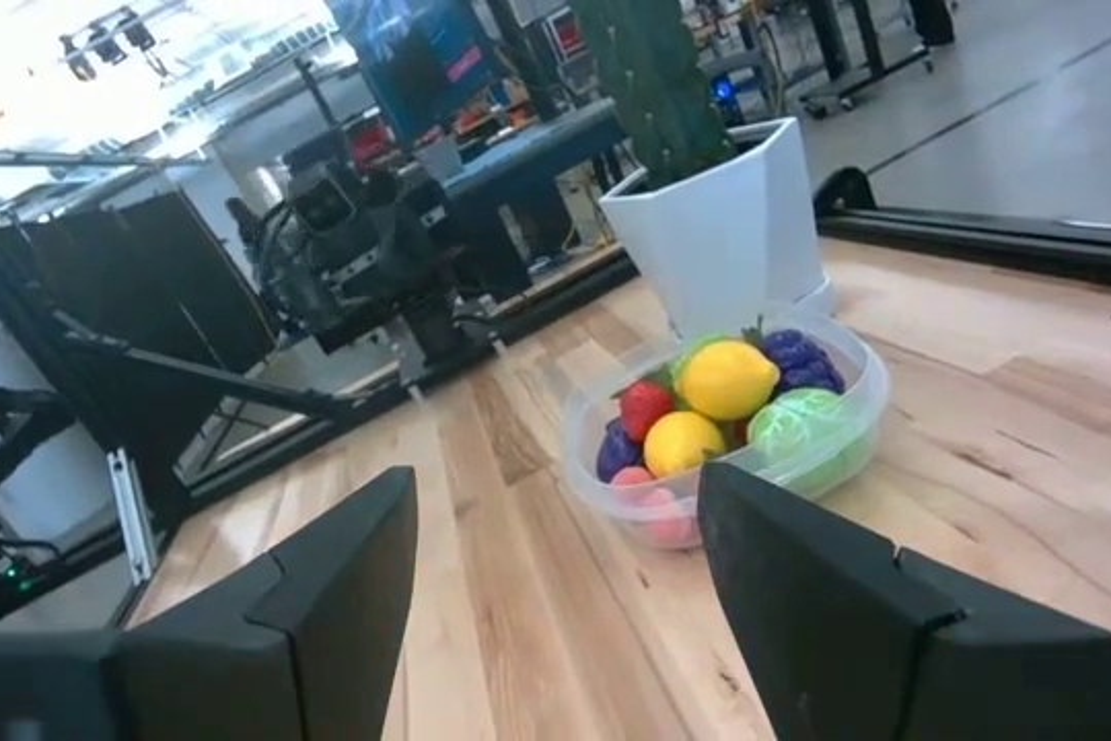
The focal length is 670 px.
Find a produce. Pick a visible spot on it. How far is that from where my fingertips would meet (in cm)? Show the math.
Where the fingertips would meet: at (560, 489), depth ≈ 10.9 cm
Produce: at (723, 408), depth ≈ 35.4 cm
Forward = object depth − fingertip depth = 35.4 − 10.9 = 24.5 cm
Right of the fingertips ≈ 11.0 cm
Down from the fingertips ≈ -0.1 cm
Total distance = √(forward² + right² + down²) = √(24.5² + 11.0² + (-0.1)²) = 26.9 cm
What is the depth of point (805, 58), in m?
4.924
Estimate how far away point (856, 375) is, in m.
0.343
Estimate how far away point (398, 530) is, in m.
0.090
